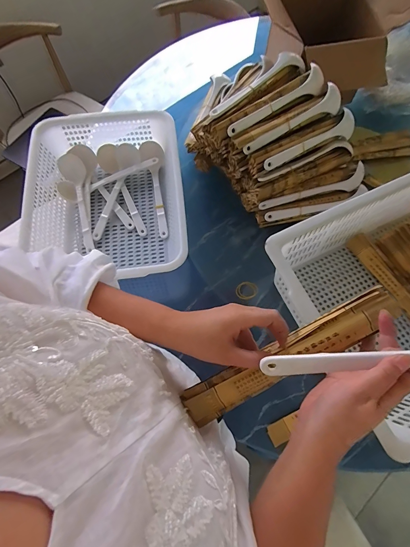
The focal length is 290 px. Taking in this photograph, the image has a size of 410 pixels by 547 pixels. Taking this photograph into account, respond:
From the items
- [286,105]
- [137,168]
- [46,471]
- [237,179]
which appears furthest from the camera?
[137,168]

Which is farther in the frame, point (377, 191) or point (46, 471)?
point (377, 191)

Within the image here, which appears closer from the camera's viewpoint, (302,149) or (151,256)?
(302,149)

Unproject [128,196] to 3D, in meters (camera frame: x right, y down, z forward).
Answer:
(-0.210, -0.212, 0.800)

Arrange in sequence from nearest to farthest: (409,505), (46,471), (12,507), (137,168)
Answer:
(12,507) < (46,471) < (137,168) < (409,505)

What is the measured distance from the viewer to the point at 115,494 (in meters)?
0.187

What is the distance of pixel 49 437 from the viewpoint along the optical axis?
0.184m

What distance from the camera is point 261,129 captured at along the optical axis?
594mm

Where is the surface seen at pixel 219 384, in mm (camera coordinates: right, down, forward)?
(16, 129, 337)

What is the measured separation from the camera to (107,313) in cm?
33.6

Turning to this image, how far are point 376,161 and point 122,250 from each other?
2.436 feet

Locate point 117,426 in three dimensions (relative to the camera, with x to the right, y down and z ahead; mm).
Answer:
(-68, 117, 223)

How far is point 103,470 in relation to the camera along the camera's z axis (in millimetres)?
193

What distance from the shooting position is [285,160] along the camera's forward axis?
2.012ft

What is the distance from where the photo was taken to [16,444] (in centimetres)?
16.8

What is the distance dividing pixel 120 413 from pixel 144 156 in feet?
2.342

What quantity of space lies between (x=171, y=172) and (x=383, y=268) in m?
0.560

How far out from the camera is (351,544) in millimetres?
801

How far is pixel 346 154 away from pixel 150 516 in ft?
2.472

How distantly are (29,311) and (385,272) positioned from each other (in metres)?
0.688

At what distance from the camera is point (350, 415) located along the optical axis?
9.99 inches

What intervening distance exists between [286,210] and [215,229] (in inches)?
7.22

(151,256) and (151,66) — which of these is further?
(151,66)
